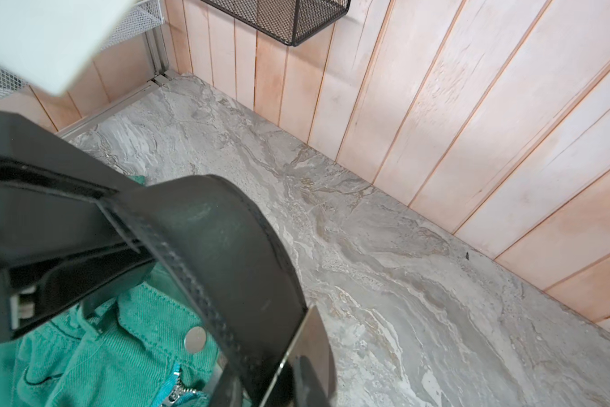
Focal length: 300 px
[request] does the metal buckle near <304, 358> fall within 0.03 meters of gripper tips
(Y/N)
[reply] Y.
